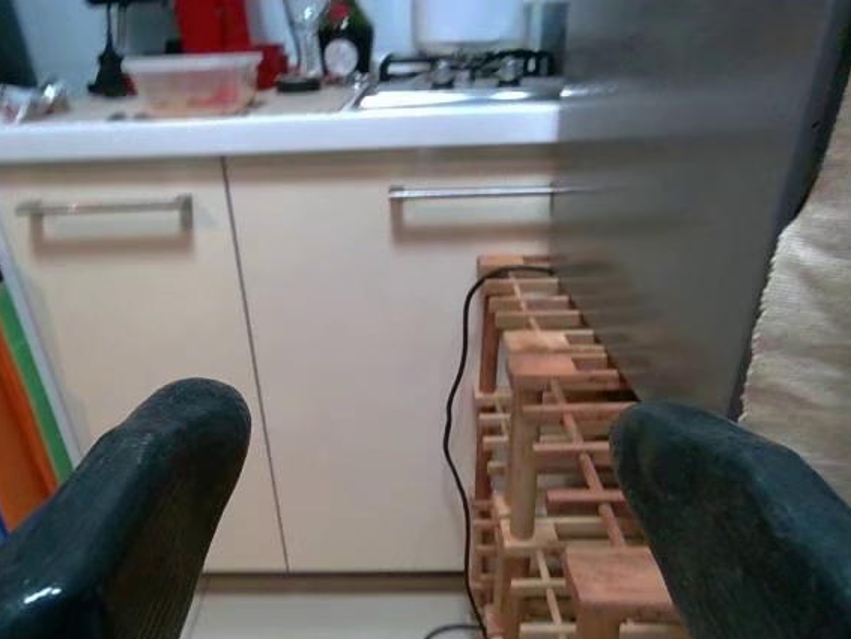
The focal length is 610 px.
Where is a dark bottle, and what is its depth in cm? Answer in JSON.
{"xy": [346, 33], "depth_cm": 99.8}
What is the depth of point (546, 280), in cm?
66.1
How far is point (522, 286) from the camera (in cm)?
65.7
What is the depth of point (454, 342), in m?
0.78
